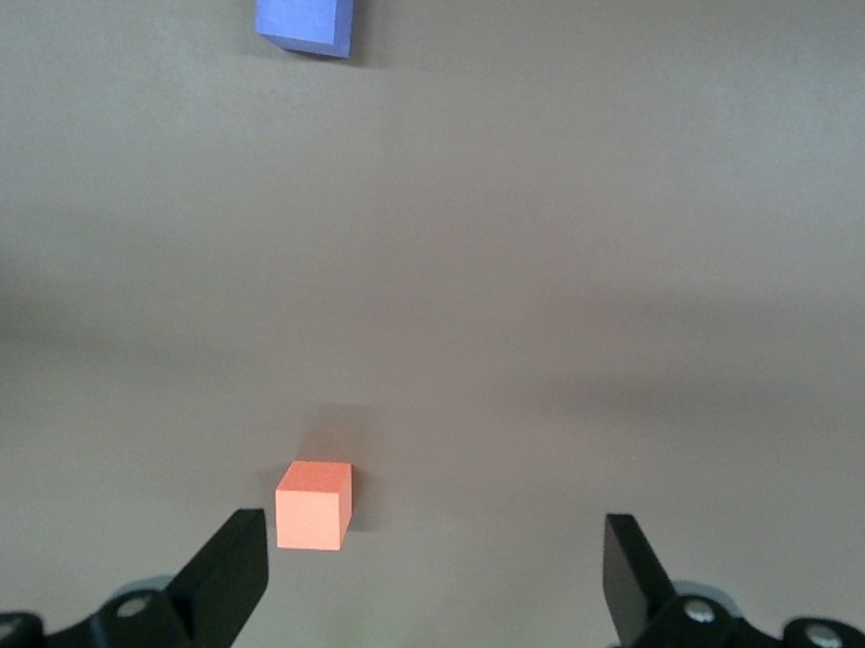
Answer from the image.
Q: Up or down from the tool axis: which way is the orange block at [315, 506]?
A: It's down in the gripper's frame.
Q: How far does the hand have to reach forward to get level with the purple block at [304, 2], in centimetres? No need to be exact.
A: Roughly 30 centimetres ahead of the tips.
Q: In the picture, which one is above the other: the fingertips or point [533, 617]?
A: In the picture, the fingertips are above point [533, 617].
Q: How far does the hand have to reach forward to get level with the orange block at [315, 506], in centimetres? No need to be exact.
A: Roughly 36 centimetres ahead of the tips.
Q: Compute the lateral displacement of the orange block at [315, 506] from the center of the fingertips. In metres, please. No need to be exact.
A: Around 0.14 metres left.
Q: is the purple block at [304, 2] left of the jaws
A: Yes.
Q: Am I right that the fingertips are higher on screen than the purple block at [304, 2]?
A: No.
